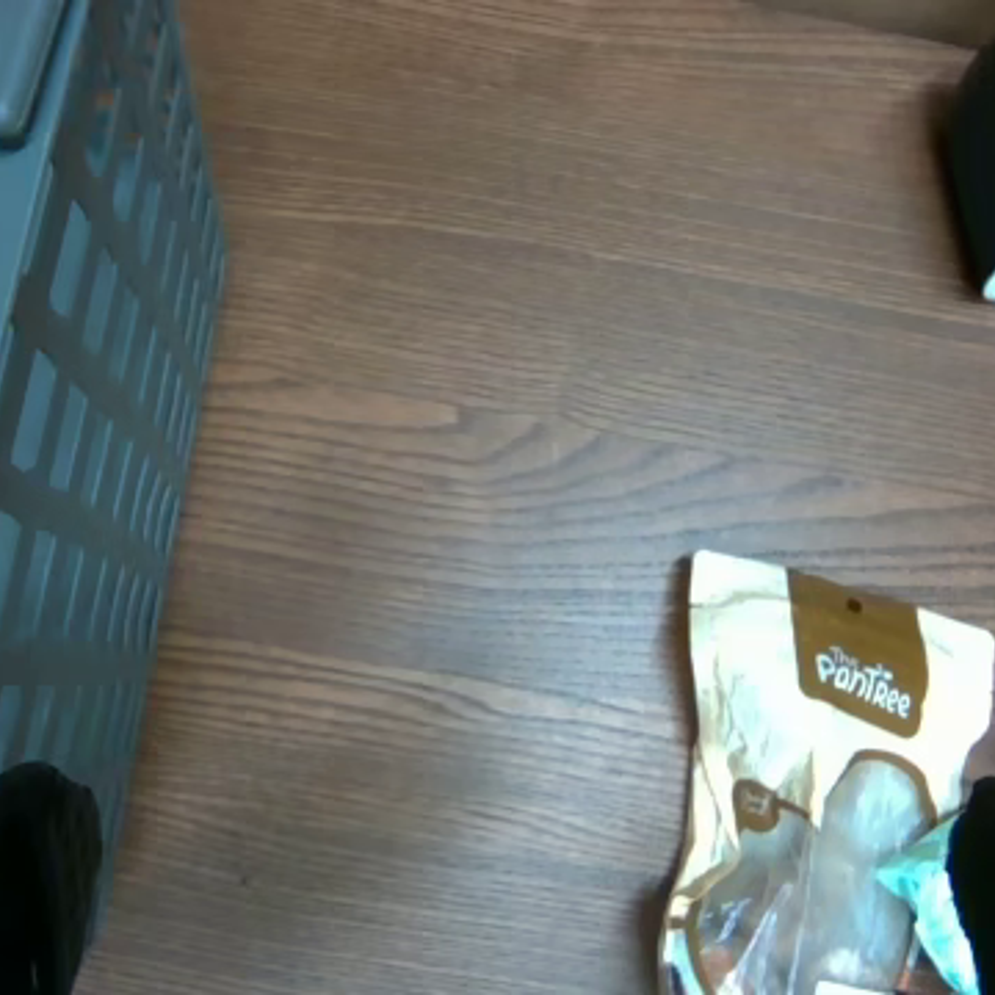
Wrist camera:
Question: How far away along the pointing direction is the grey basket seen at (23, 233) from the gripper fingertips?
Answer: I'd say 96 mm.

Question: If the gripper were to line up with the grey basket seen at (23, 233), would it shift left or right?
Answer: Left, as far as I can tell.

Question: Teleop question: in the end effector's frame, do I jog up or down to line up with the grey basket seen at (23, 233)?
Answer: It's up.

